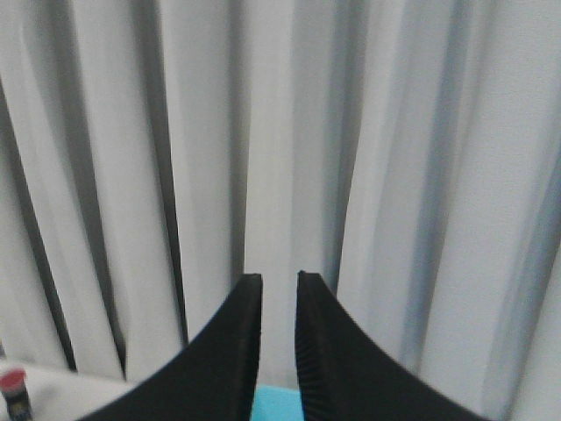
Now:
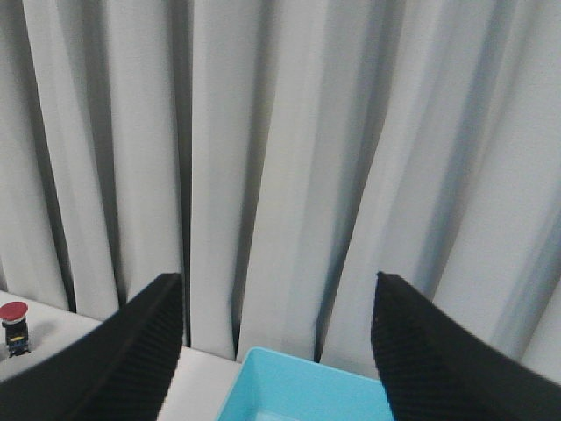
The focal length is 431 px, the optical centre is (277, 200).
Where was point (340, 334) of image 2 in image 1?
hidden
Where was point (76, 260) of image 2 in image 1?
[70, 313]
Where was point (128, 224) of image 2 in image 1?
[118, 271]
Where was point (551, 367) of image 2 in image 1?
[554, 370]
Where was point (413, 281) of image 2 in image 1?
[406, 297]
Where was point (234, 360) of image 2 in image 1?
hidden
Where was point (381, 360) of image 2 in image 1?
on the gripper
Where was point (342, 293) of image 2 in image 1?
hidden
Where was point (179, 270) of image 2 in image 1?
[174, 312]
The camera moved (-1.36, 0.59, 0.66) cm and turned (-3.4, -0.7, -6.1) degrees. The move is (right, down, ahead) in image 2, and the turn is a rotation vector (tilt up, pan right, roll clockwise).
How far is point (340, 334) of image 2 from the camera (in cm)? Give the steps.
Match in image 1: hidden, so can't triangulate
Depth by eye ≈ 60.1 cm
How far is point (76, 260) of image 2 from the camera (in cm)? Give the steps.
Match in image 1: (70, 313)
Lens distortion: small
Without the rotation = (70, 313) rotated by (3.4, 0.7, 6.1) degrees = (70, 264)
Parallax in x = 70 - 76 = -6 px, too small to triangulate
Depth by eye ≈ 68.2 cm
